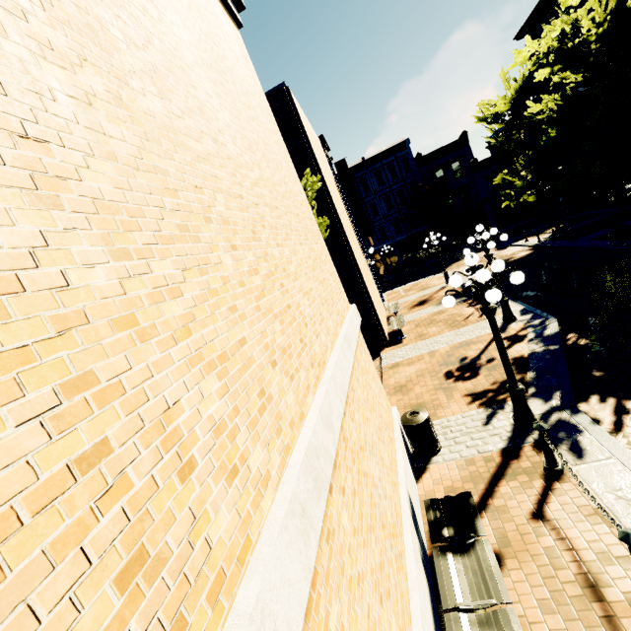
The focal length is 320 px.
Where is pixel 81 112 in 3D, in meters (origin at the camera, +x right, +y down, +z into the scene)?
(-1.09, -0.94, 1.46)

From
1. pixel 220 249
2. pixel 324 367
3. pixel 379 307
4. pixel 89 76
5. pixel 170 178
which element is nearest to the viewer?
pixel 89 76

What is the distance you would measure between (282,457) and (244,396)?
513 millimetres

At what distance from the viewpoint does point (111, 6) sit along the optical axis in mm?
2051

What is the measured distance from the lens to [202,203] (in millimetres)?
2256

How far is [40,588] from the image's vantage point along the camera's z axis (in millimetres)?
774

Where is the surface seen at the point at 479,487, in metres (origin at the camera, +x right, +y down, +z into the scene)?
(2.87, 3.01, 5.52)

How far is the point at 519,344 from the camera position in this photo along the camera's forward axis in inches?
383

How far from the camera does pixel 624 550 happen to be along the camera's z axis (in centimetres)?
387

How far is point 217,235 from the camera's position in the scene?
7.54 feet

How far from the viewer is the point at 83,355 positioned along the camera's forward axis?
3.52 feet

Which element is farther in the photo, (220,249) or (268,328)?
(268,328)

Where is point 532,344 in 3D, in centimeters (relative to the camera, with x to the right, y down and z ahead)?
(644, 86, 934)

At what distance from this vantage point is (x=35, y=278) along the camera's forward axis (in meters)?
1.02

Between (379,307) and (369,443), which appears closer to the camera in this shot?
(369,443)

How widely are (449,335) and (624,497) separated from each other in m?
8.44

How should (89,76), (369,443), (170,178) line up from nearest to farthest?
(89,76)
(170,178)
(369,443)

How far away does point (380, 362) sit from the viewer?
43.5ft

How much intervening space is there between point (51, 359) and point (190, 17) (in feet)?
14.4

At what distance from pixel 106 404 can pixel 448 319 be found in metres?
15.1

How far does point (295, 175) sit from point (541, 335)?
343 inches

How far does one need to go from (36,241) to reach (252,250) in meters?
1.83

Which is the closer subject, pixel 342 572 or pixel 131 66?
pixel 131 66
